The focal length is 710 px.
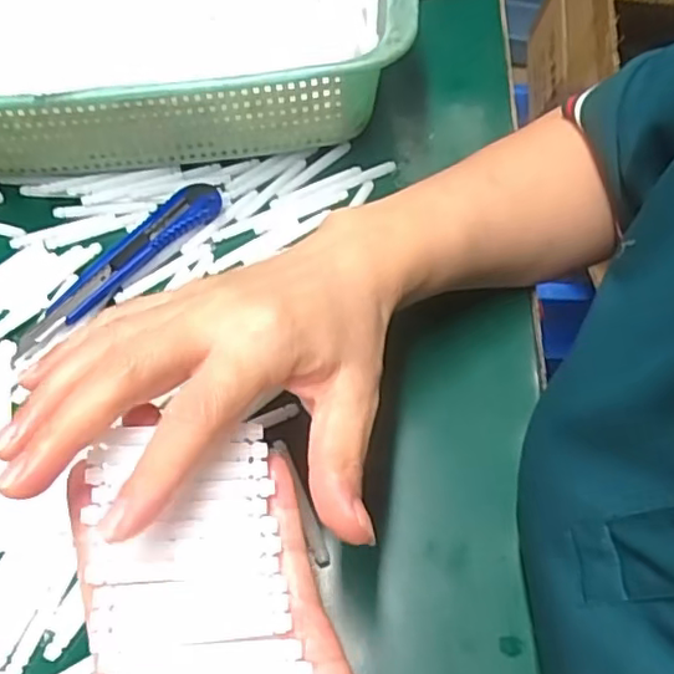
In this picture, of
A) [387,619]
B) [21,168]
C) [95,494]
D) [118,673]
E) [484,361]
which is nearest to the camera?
[118,673]

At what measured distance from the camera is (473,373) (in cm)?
35.3

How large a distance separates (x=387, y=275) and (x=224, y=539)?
123 mm

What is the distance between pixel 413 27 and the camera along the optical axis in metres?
0.37

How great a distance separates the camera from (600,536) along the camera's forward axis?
0.24 metres

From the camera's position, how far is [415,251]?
29.9 centimetres

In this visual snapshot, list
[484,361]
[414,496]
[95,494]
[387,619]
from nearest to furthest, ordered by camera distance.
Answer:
[95,494] → [387,619] → [414,496] → [484,361]

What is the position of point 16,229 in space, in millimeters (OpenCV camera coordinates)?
(-182, -61, 403)

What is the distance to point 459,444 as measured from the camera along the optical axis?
0.33 m

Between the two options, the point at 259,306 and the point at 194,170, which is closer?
the point at 259,306

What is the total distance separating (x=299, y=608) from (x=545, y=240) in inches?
8.28

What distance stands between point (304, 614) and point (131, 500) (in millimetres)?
69

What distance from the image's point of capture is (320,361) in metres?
0.25

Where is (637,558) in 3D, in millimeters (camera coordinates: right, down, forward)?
(94, 69, 221)

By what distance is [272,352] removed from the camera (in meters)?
0.23

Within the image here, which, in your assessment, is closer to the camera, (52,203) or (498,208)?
(498,208)

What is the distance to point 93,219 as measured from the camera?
41.0 centimetres

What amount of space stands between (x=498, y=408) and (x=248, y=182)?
0.20m

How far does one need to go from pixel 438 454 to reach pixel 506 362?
0.200 feet

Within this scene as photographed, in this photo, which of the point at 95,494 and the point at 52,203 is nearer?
the point at 95,494

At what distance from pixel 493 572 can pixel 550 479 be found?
61mm

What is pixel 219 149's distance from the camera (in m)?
0.41

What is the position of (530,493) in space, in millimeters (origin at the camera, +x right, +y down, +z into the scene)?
(74, 60, 273)
